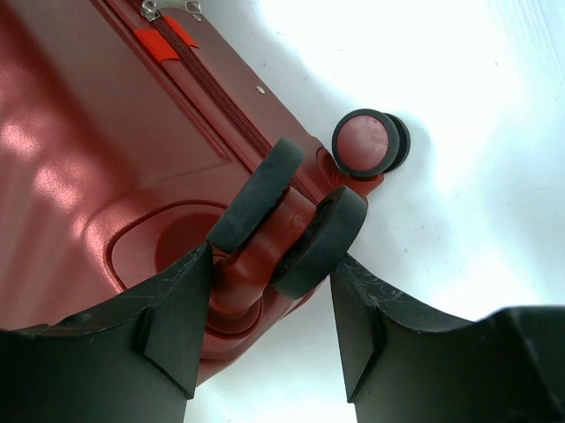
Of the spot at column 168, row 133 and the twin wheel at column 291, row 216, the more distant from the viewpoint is the spot at column 168, row 133.
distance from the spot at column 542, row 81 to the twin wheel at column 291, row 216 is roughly 0.248m
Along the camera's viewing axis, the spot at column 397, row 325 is 0.066m out.
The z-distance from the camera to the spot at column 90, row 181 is 0.163m.
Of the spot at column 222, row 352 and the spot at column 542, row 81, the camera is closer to the spot at column 222, row 352.
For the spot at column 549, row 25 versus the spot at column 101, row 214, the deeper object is the spot at column 549, row 25.
